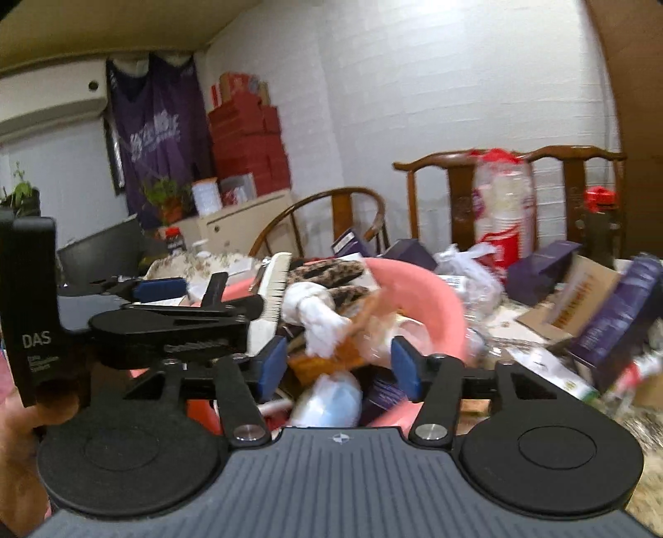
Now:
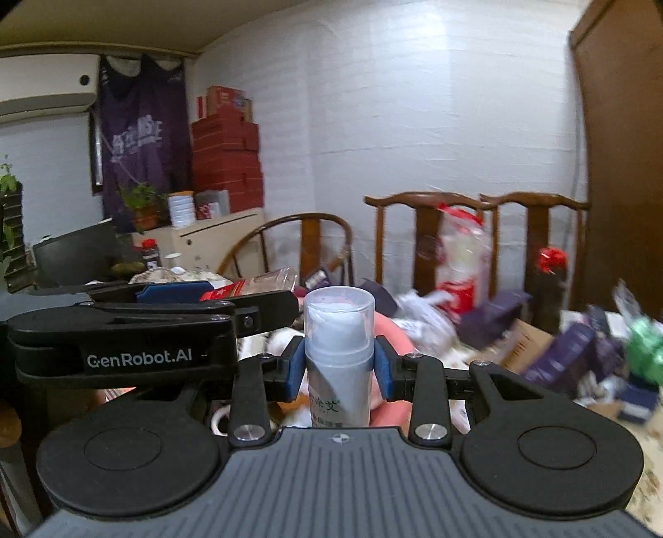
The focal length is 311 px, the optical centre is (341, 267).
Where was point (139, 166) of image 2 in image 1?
[160, 161]
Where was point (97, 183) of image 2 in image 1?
[120, 183]
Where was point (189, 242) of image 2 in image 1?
[216, 229]
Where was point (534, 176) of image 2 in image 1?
[565, 130]
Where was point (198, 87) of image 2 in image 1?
[211, 78]
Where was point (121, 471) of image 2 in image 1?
on the gripper
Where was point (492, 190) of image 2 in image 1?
[524, 146]
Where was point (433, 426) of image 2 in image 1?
on the gripper
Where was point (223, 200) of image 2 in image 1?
[249, 185]
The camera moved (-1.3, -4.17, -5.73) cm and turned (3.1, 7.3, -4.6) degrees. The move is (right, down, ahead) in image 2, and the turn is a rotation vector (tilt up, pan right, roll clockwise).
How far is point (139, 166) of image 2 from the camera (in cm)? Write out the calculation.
Same point in image 1: (160, 161)
Lens distortion: too large to triangulate
Depth ≈ 150.9 cm
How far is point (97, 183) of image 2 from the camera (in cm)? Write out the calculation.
Same point in image 1: (120, 183)
Lens distortion: too large to triangulate
Depth ≈ 137.4 cm
